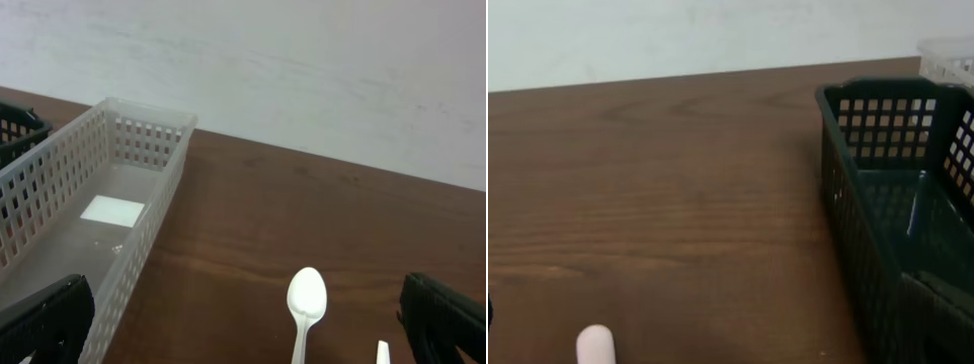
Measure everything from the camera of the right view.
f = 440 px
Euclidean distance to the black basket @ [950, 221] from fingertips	32.6 cm
